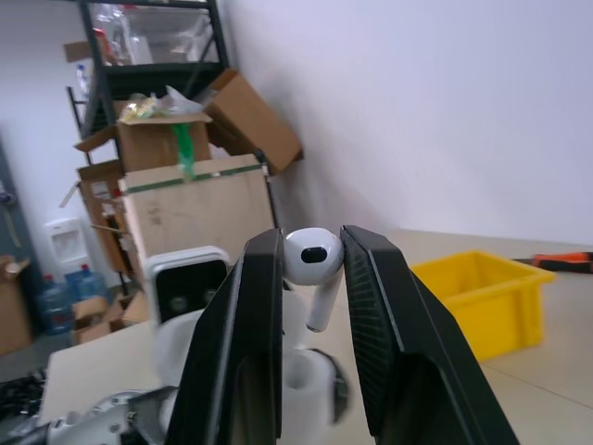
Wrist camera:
the spot at pixel (506,283) distance to camera (inches) = 15
depth diff the spot at pixel (190,176) - the spot at pixel (369,282) (inches) = 40
sensor-to-spot at pixel (266,255) distance (inches) = 3
depth at the spot at pixel (144,248) (inches) = 41
the spot at pixel (182,253) camera range (inches) = 9
distance from camera to the spot at pixel (289,273) (inches) = 4
distance the spot at pixel (369,282) to the spot at pixel (144,248) (inches) = 42
